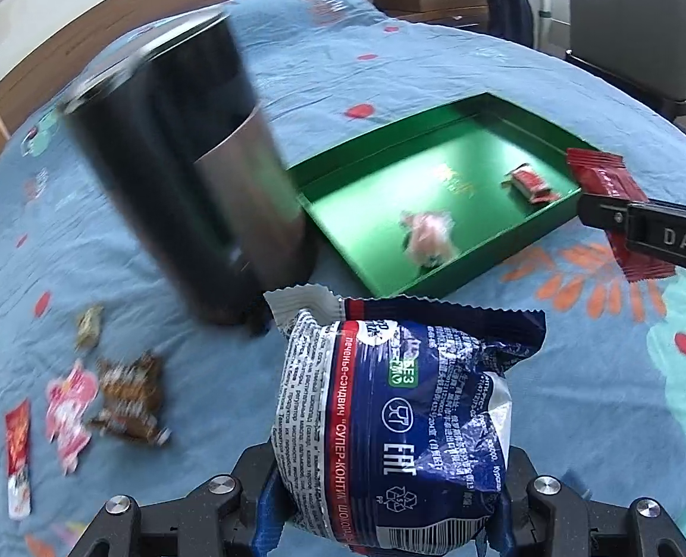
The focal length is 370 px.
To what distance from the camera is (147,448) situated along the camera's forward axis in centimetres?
24.6

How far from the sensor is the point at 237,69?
20.0 cm

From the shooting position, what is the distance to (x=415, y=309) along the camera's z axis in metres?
0.095

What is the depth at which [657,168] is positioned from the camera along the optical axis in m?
0.298

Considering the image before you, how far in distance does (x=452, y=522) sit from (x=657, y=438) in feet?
0.682

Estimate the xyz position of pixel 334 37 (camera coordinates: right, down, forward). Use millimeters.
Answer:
(-42, -684, 874)

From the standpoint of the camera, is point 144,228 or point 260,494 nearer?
point 260,494

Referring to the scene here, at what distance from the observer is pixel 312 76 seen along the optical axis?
66.9 centimetres

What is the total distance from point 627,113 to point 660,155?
0.126m

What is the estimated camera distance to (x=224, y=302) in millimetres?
203

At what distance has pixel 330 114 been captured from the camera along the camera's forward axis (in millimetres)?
512

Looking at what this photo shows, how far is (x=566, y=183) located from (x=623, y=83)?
2.771ft

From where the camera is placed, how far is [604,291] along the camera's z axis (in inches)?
9.08

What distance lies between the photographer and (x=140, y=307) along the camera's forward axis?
343 mm

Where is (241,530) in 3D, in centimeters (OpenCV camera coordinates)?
(-2.3, 5.3, 6.2)

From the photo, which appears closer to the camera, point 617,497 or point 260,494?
point 260,494

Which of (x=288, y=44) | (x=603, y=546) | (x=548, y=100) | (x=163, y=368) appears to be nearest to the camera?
(x=603, y=546)

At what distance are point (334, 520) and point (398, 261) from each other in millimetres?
249

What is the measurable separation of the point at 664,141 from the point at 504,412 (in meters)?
0.522

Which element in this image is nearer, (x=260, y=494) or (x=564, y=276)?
(x=260, y=494)

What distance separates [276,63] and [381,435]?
3.131 feet

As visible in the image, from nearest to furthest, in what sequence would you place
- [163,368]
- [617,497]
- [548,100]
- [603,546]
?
[603,546], [617,497], [163,368], [548,100]

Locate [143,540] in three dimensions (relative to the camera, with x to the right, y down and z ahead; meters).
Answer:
(-0.048, 0.056, 0.058)
